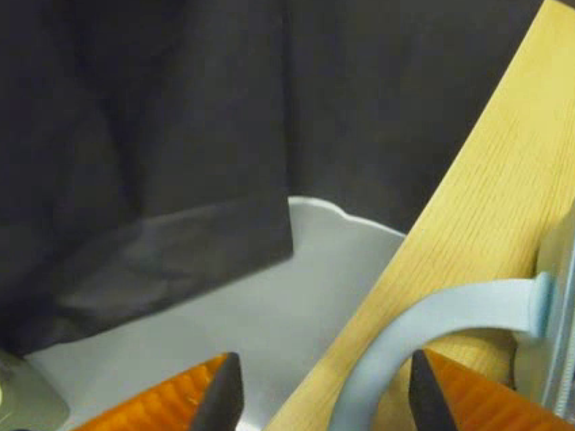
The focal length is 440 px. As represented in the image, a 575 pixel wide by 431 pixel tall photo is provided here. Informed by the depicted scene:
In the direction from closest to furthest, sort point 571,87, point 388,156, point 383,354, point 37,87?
1. point 383,354
2. point 571,87
3. point 37,87
4. point 388,156

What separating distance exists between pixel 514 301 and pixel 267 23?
1.625 feet

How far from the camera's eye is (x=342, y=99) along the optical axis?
0.69 m

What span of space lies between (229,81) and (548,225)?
466 mm

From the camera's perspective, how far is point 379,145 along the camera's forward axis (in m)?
0.75

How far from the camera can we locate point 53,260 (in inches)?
25.01

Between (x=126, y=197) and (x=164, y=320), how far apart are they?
0.39 meters

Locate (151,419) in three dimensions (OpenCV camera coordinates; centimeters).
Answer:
(-3.5, 5.9, 9.5)

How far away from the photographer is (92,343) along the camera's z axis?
86.7 cm

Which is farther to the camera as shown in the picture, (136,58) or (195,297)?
(195,297)

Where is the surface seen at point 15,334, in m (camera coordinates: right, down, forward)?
(-0.551, 0.278, 0.721)

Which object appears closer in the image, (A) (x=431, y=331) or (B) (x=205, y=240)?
(A) (x=431, y=331)

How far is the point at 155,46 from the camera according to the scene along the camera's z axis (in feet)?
1.52

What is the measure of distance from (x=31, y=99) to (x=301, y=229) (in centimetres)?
67.9

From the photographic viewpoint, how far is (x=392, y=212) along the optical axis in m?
0.91

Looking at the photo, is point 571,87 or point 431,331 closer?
point 431,331

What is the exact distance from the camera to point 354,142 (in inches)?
30.54

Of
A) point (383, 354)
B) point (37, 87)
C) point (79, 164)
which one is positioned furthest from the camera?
point (79, 164)

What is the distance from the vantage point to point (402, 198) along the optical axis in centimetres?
85.5

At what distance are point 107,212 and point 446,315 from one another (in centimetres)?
58.4

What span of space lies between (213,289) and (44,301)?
1.214 feet

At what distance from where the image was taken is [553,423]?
8.3cm

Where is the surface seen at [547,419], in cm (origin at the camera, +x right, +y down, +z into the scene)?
(6.4, 6.2, 8.5)
